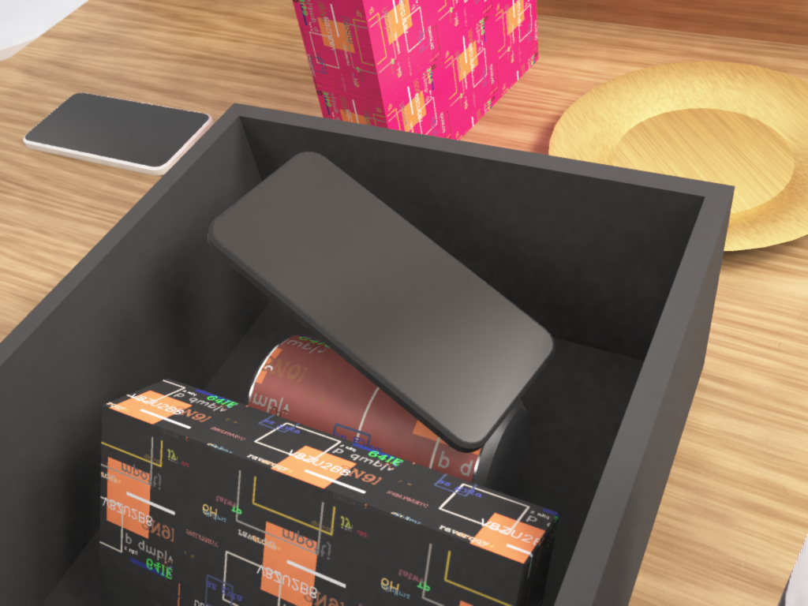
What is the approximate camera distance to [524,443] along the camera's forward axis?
0.39m

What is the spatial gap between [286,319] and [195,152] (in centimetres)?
11.9

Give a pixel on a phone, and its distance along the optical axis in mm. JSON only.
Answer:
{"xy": [384, 298], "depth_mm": 357}

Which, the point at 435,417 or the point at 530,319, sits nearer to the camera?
the point at 435,417

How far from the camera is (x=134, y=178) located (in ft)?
2.06

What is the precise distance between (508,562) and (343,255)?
0.499ft

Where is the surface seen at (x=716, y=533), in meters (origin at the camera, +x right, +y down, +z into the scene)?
(0.140, 0.103, 0.373)

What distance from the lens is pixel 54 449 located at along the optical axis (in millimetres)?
380

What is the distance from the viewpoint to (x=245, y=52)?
0.73m

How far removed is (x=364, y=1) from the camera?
0.46m

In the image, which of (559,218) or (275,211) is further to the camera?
(559,218)

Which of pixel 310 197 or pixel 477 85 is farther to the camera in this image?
pixel 477 85

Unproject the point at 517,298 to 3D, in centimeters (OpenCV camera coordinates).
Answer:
(6.1, -0.2, 44.9)

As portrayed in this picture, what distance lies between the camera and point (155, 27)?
79.3cm

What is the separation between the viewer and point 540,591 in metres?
0.30

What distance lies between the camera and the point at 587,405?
426 millimetres

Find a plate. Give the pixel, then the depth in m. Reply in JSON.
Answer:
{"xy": [705, 138], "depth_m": 0.553}

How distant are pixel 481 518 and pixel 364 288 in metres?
0.11

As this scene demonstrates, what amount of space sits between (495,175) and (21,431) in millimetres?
240
